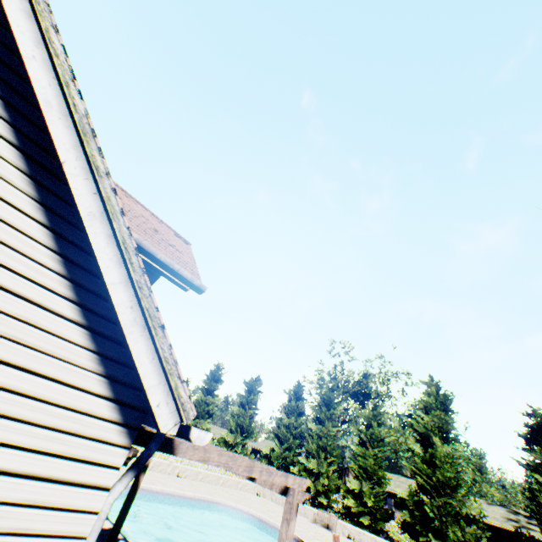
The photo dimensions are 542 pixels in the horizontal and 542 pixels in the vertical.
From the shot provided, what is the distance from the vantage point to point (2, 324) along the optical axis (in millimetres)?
2205

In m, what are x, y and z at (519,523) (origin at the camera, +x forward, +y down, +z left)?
(31.25, 29.15, -28.66)

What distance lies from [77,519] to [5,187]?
9.62ft

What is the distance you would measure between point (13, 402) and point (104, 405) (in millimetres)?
681

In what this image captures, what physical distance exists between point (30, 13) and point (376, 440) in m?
32.1

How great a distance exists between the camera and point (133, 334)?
2537 mm

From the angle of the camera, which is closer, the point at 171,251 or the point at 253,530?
the point at 171,251

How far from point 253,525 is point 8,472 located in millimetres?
22530

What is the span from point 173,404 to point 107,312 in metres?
1.14

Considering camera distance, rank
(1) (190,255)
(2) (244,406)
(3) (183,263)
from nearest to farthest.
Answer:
(3) (183,263) < (1) (190,255) < (2) (244,406)

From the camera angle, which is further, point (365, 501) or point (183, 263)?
point (365, 501)

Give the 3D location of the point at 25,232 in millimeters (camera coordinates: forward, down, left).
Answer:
(2424, -345, 2193)

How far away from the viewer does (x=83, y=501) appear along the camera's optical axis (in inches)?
92.8

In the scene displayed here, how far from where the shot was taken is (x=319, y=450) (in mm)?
27750

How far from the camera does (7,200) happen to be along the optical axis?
7.79 feet

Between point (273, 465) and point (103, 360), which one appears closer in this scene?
point (103, 360)

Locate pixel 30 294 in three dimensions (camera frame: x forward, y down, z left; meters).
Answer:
(2.37, 0.20, 2.10)

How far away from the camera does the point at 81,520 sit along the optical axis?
233 cm

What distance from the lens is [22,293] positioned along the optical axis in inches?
91.7

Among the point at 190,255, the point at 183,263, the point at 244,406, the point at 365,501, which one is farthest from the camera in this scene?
the point at 244,406

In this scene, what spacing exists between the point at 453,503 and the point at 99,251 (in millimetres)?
29495

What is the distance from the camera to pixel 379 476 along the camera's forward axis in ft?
78.7

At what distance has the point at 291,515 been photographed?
4227 mm
